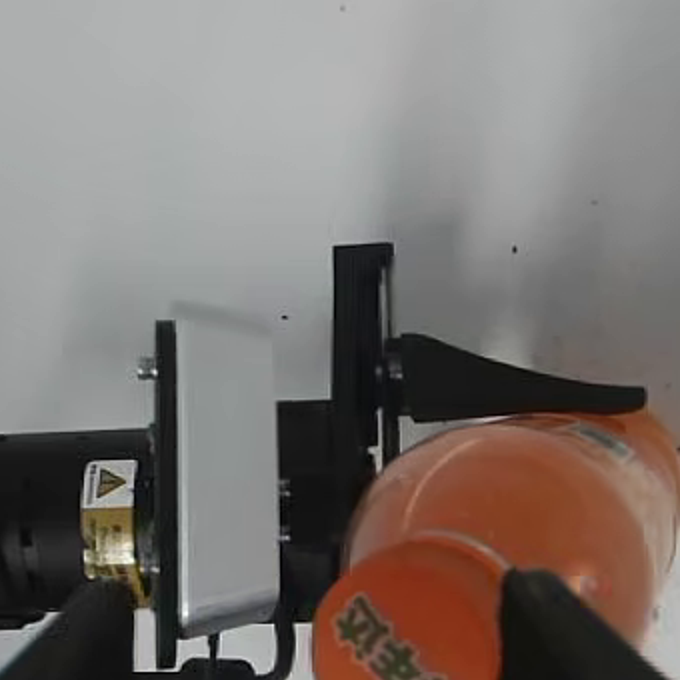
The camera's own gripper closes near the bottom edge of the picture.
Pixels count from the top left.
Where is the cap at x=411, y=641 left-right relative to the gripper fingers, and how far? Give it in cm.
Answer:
1.3 cm to the right
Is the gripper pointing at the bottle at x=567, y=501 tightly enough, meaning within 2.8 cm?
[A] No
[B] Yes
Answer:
A
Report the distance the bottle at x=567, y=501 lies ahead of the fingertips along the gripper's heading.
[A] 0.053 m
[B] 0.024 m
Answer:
A
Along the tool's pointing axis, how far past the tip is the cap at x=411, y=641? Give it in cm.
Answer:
1.7 cm
